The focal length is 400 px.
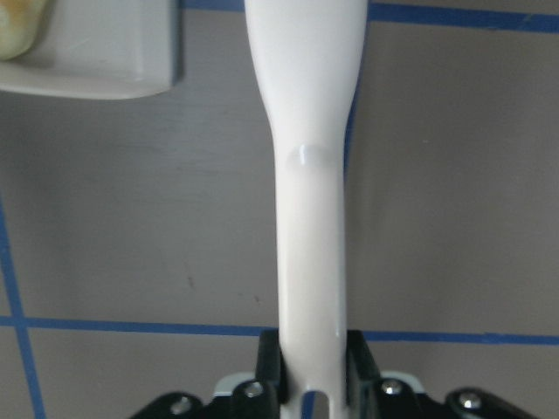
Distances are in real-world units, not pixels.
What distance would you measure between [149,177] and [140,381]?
0.609 feet

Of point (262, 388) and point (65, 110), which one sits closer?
point (262, 388)

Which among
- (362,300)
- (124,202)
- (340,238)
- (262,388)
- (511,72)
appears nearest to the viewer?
(262,388)

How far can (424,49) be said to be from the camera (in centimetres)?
24.5

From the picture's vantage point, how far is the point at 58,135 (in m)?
0.265

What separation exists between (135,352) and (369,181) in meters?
0.236

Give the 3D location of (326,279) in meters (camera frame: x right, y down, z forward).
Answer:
(0.014, 0.024, 0.132)

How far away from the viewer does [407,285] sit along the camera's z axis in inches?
12.22

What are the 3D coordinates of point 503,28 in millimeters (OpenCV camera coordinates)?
(133, -109, 244)

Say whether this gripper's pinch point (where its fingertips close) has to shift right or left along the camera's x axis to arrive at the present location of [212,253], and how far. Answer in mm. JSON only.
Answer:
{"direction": "left", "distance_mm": 64}

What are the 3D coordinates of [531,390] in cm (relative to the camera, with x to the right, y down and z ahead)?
(21.5, 16.0, 34.8)

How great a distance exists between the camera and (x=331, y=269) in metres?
0.132

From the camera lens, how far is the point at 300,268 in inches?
5.18

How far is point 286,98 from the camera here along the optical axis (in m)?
0.131

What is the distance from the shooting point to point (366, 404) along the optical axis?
11.9 centimetres

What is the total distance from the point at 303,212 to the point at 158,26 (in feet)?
0.565

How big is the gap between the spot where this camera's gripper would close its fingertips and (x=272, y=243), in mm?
143

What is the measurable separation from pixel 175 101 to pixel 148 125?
2.5 cm

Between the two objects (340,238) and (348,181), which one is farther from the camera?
(348,181)

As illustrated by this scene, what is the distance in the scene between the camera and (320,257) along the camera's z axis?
131 millimetres

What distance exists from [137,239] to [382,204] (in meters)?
0.179

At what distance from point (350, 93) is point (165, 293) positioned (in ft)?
0.781

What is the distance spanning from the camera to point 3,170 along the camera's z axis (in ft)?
0.905

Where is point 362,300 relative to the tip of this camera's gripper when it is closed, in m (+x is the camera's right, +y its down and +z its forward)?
(0.050, 0.014, 0.156)

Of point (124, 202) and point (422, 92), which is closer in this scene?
point (422, 92)

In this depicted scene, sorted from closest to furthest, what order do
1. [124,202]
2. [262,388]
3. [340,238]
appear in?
1. [262,388]
2. [340,238]
3. [124,202]

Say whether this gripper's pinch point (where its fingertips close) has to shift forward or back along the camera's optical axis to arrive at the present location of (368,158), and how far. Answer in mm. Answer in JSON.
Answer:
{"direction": "forward", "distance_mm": 113}
